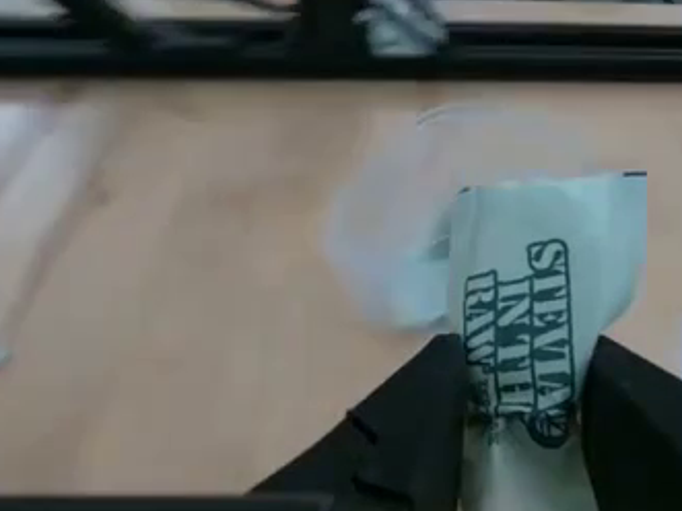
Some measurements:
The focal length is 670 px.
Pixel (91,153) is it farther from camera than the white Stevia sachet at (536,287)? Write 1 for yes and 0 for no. 1
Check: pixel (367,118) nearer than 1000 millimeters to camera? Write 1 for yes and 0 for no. 1
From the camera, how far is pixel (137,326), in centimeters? roughly 31.0 centimeters
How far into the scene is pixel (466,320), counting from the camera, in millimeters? roughly 98 millimeters
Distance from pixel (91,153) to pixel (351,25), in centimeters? roughly 19.4 centimeters
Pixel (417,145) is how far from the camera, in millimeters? roughly 422 millimeters
